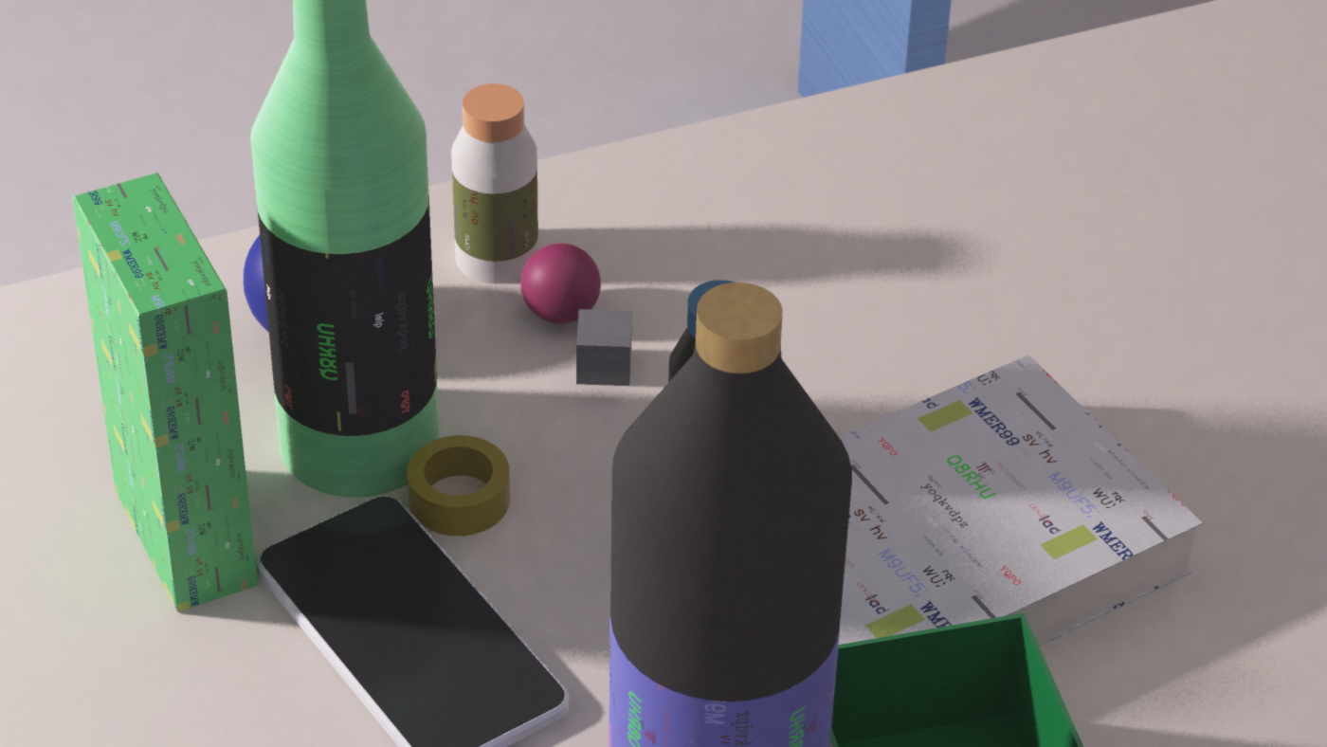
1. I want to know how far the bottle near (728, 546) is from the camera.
1.09 m.
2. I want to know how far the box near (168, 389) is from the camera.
1.29 m.
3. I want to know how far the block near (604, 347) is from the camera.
1.48 m.
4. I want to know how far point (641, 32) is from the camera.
3.14 m.
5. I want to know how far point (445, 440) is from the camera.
1.44 m.
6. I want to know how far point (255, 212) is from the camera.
2.92 m.
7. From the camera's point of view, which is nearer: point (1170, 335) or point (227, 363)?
Point (227, 363).
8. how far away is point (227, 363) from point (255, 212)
1.64 m.
